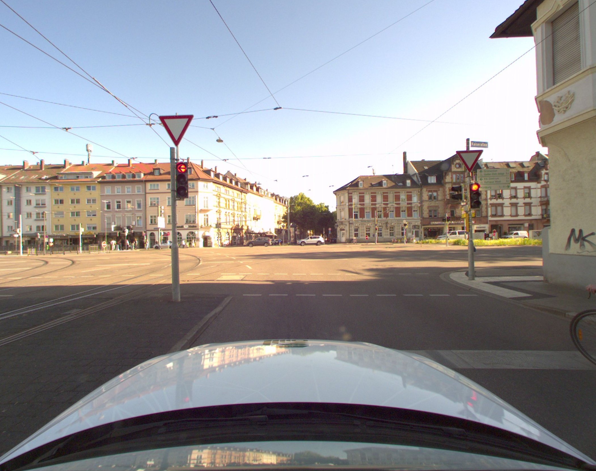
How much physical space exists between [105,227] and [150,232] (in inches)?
374

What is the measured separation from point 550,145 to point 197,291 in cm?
1038

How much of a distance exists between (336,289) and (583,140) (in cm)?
688

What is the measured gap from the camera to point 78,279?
9633 millimetres

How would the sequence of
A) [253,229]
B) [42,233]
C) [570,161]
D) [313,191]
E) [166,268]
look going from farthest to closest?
[253,229] → [42,233] → [313,191] → [166,268] → [570,161]

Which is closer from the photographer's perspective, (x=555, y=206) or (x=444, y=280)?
(x=555, y=206)

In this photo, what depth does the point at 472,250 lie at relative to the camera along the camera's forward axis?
2343 cm

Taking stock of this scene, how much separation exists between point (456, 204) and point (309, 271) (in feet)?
189

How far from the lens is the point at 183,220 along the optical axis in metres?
56.7

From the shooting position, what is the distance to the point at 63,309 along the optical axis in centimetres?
544

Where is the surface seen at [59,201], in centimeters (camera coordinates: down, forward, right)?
(-744, 5835, -5349)

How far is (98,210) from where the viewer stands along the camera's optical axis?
55897mm

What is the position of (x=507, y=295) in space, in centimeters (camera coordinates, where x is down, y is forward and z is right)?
(146, 709, 514)

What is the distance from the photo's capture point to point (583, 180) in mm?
7123

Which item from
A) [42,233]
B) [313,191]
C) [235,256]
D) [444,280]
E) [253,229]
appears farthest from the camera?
[253,229]

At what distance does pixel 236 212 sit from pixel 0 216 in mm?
49975

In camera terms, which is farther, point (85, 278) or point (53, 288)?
point (85, 278)

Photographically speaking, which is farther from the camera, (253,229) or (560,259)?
(253,229)

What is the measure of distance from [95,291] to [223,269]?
555 cm

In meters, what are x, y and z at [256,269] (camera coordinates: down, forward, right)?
(1.48, 11.98, -1.85)

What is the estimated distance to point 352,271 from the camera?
11628 millimetres

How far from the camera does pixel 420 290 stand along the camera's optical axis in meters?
7.82

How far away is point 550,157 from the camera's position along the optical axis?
25.9ft
